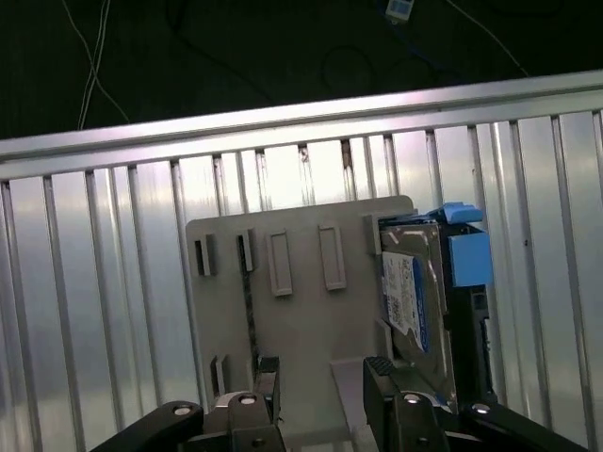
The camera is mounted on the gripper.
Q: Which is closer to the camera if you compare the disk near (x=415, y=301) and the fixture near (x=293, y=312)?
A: The disk
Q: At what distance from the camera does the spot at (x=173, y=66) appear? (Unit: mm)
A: 1180 mm
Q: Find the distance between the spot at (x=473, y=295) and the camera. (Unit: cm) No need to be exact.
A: 19 cm
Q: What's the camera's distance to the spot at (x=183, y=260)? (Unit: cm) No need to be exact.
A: 35 cm
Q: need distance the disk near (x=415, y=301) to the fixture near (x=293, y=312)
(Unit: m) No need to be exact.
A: 0.13 m
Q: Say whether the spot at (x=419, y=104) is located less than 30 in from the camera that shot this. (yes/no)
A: Yes
